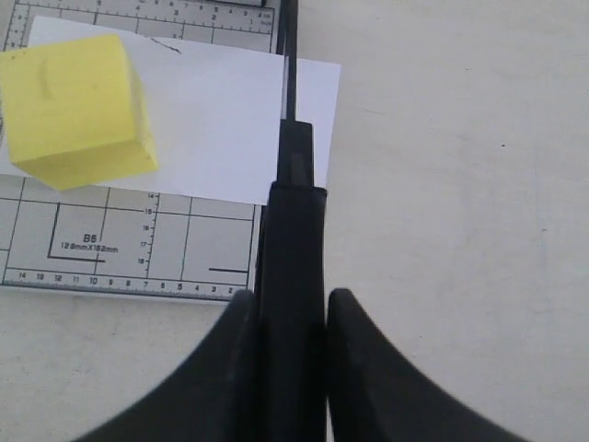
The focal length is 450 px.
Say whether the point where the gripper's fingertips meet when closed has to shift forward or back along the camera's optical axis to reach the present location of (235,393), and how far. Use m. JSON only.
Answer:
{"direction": "back", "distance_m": 0.047}

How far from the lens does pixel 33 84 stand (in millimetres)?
229

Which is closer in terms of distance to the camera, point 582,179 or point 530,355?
point 530,355

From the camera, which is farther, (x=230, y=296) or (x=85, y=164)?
(x=230, y=296)

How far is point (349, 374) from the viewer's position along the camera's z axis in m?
0.080

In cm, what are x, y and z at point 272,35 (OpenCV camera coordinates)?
(-1.4, -11.3, 30.8)

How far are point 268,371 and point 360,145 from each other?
25.8cm

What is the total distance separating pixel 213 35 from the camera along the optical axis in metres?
0.305

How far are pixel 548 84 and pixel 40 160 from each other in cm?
35.7

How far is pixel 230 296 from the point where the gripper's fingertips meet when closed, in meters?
0.158

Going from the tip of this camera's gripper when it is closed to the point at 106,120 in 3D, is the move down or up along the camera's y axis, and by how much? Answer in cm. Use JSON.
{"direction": "up", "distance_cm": 7.2}

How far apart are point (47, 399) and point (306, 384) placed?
262mm

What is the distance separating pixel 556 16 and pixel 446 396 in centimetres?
39.7

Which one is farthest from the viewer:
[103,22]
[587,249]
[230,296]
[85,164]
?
[587,249]

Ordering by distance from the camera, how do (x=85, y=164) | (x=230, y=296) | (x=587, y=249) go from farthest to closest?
1. (x=587, y=249)
2. (x=230, y=296)
3. (x=85, y=164)

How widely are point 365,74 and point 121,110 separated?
0.193 m

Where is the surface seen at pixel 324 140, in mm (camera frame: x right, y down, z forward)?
(23, -45, 333)

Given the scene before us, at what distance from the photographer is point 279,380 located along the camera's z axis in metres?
0.096

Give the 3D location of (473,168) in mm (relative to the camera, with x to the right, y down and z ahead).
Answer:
(134, -24, 339)

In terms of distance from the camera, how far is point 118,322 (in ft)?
0.985

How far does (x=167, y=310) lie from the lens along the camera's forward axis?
0.304m

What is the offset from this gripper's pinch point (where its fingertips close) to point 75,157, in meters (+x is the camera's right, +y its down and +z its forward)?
(-0.110, -0.054, 0.112)

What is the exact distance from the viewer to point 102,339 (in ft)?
0.976

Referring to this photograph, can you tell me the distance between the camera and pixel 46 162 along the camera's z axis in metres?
0.228

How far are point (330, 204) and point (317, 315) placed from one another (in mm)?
223

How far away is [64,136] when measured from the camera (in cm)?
22.4
